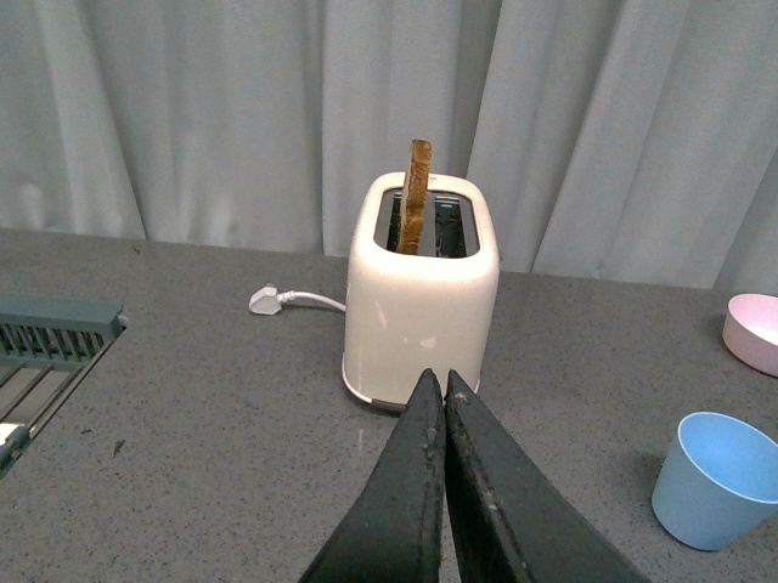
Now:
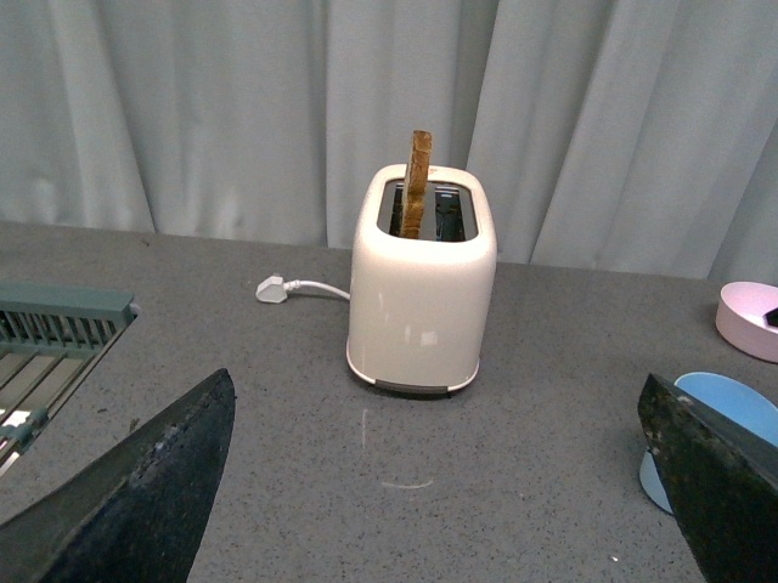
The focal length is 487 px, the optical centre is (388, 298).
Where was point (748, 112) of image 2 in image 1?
[757, 119]
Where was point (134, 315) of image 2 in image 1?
[122, 327]
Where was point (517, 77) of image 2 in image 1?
[520, 82]
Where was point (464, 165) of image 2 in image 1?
[465, 172]
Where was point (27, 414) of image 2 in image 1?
[10, 431]
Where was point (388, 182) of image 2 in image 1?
[386, 192]
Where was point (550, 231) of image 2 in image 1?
[552, 240]
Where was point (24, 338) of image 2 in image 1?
[9, 350]
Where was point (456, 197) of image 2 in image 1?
[456, 207]
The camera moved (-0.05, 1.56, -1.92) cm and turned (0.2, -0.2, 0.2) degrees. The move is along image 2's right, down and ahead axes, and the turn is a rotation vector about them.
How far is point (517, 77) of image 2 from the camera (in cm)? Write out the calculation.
Match in image 1: (520, 82)
Lens distortion: small
Without the rotation = (520, 82) rotated by (-0.2, 0.2, -0.2) degrees = (521, 83)
Disparity in y = 83 - 77 = 6 px, too small to triangulate
Depth by eye ~ 57.4 cm
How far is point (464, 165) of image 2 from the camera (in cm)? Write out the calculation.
Match in image 1: (465, 172)
Lens distortion: small
Without the rotation = (465, 172) rotated by (-0.2, 0.2, -0.2) degrees = (466, 173)
Disparity in y = 173 - 165 = 8 px, too small to triangulate
Depth by eye ~ 65.5 cm
